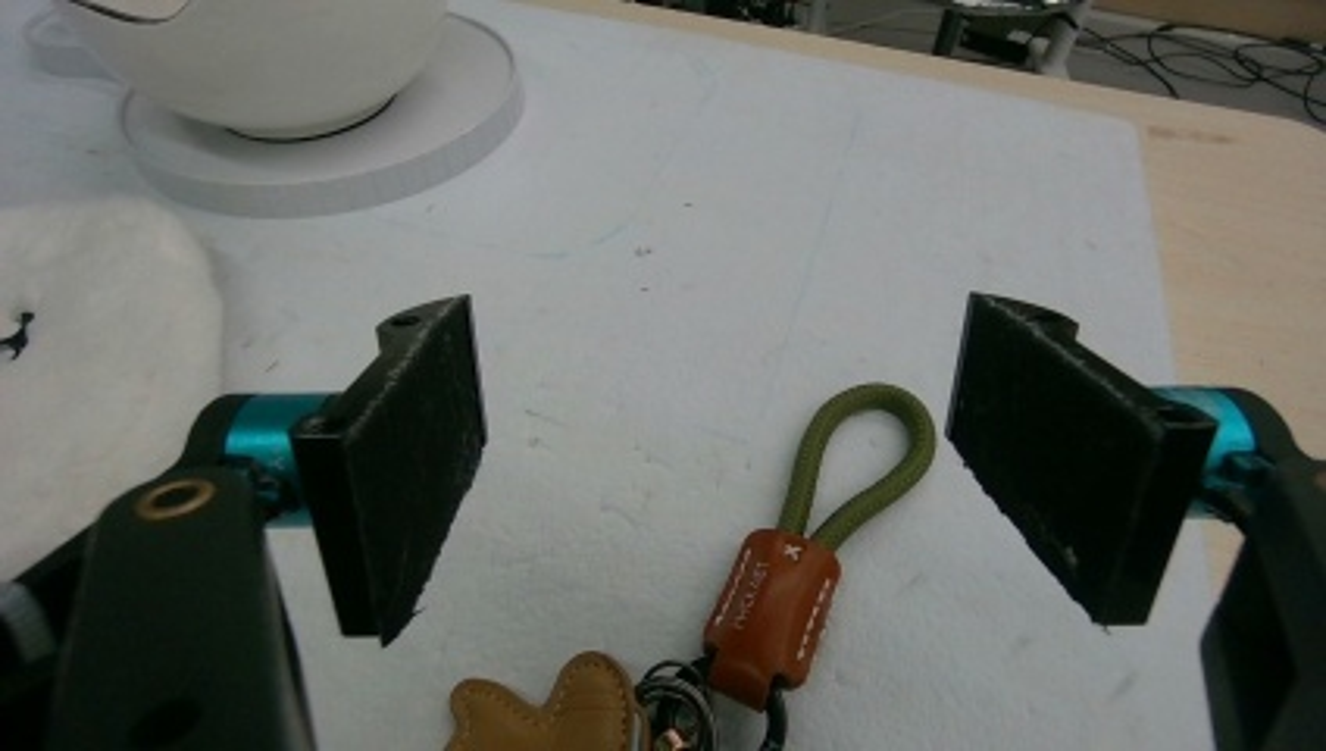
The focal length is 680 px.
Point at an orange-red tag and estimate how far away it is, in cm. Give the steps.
Pixel: (767, 621)
Edge pixels: (740, 700), (794, 537)
Span in pixels = √((794 - 740)² + (700 - 537)²) = 172 px
Actual span ≈ 3.8 cm
Distance = focal length × actual span / span in pixels = 680 × 3.8 / 172 = 15.0 cm
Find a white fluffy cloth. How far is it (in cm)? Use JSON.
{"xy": [67, 452], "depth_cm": 17.5}
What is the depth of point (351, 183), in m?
0.257
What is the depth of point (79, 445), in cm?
17.6
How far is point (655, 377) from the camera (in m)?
0.209
